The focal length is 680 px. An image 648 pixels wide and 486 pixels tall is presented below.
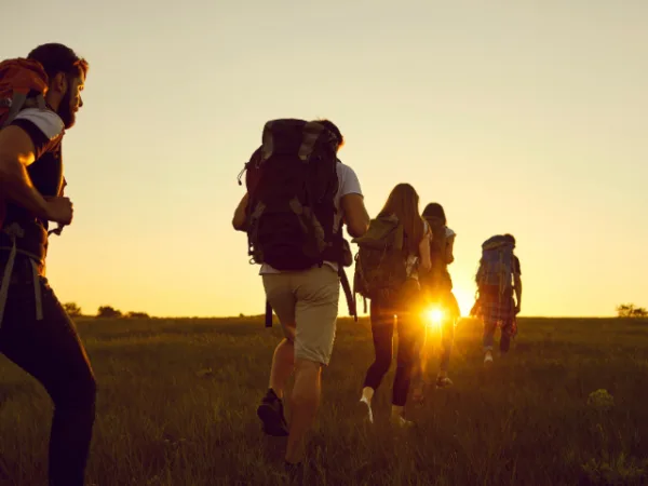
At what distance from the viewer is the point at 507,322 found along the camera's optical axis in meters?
13.3

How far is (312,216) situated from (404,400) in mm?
3041

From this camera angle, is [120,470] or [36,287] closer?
[36,287]

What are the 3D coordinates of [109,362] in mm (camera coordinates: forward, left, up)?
(11508, 3642, -2027)

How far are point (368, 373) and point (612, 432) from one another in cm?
242

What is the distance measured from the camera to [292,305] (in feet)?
15.6

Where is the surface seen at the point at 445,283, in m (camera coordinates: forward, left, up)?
(9.80, -1.76, -0.59)

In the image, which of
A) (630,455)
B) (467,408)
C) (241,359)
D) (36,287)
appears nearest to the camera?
(36,287)

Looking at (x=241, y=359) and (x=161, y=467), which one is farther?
(x=241, y=359)

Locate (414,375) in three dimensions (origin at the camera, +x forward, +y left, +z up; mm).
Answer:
(8375, -1115, -1636)

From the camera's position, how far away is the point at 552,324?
946 inches

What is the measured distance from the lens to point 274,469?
15.4 ft

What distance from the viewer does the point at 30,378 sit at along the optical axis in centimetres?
1007

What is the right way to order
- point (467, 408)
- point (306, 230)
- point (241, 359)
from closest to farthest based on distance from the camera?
point (306, 230) < point (467, 408) < point (241, 359)

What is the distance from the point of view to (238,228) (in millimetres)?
4945

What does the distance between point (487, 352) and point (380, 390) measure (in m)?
4.52

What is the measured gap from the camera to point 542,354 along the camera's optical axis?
45.7 ft

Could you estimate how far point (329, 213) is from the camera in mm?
4570

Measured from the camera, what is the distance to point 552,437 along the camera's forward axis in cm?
566

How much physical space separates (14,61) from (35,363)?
1417 mm

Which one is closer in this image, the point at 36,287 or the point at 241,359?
the point at 36,287

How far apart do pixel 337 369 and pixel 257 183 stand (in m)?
6.38

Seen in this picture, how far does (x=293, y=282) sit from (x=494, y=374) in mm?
6943
